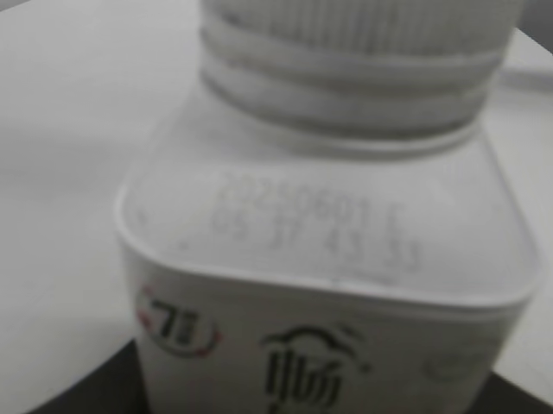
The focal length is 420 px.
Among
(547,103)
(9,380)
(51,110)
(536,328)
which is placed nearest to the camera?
(9,380)

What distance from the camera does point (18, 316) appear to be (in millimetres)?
134

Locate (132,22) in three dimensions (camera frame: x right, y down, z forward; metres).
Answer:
(-0.148, -0.175, 0.440)

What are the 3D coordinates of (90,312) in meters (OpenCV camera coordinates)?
(-0.060, 0.039, 0.138)

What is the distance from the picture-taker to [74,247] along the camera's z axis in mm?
165

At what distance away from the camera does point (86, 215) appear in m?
0.185

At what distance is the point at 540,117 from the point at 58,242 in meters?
0.320

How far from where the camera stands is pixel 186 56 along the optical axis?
0.368 m

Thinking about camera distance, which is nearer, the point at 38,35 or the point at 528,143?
the point at 528,143

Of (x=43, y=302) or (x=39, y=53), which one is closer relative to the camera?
(x=43, y=302)

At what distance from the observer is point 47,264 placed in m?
0.156

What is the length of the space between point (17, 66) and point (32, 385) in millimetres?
286

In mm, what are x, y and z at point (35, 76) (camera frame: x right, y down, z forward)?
(-174, -84, 310)

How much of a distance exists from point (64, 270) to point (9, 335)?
30 millimetres

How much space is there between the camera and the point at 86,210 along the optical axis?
7.38 inches

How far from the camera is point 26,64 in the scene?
0.327 metres

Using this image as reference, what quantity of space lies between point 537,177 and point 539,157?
27mm

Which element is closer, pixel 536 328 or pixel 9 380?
pixel 9 380

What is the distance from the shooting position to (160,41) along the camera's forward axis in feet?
1.300

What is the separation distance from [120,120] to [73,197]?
84 mm

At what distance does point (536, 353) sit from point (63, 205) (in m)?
0.190

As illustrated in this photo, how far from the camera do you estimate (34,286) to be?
146 millimetres

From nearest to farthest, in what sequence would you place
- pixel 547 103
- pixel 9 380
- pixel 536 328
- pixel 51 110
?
pixel 9 380, pixel 536 328, pixel 51 110, pixel 547 103
